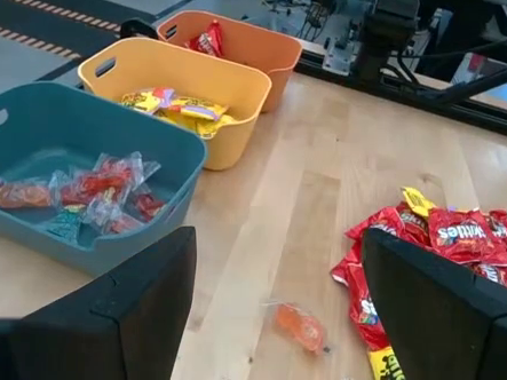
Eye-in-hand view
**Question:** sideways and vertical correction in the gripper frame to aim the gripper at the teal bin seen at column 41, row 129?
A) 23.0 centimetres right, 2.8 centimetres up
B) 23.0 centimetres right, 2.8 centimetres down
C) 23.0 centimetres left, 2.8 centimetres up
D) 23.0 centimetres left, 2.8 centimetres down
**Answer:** D)

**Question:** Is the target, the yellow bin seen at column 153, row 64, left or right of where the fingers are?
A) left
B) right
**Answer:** A)

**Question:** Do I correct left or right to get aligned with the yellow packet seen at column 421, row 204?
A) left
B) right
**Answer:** B)

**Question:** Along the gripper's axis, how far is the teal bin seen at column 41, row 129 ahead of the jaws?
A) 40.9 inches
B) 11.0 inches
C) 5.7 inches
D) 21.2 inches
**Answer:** B)

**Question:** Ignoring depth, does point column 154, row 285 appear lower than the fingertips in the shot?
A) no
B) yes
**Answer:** B)

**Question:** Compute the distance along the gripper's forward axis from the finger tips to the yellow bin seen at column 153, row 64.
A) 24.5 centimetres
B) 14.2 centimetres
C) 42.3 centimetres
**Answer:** C)

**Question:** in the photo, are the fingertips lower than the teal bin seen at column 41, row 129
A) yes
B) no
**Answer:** A)

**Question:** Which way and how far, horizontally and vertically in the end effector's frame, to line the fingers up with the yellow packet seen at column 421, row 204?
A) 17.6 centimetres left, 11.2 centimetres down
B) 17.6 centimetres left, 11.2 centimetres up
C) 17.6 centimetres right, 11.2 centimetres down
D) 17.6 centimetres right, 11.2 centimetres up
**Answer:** C)

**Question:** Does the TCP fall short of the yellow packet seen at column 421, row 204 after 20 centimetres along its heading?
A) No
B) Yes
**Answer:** B)

